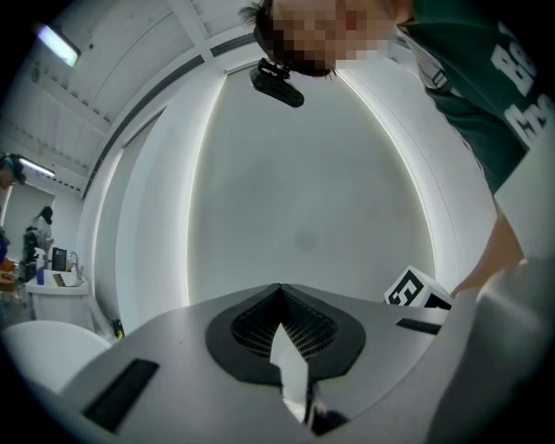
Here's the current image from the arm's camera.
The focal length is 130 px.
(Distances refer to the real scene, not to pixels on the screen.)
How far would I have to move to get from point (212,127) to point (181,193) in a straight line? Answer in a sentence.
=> The estimated distance from point (181,193) to point (212,127) is 38.3 cm.
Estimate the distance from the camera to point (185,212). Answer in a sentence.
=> The camera sees point (185,212) at a depth of 41.6 cm.
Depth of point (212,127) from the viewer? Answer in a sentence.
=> The distance between the lens and point (212,127) is 52.2 cm.
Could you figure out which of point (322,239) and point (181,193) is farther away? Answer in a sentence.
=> Given point (322,239) and point (181,193), the farther one from the lens is point (181,193).
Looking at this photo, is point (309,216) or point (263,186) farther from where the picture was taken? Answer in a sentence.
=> Of point (309,216) and point (263,186), the more remote from the camera is point (263,186).
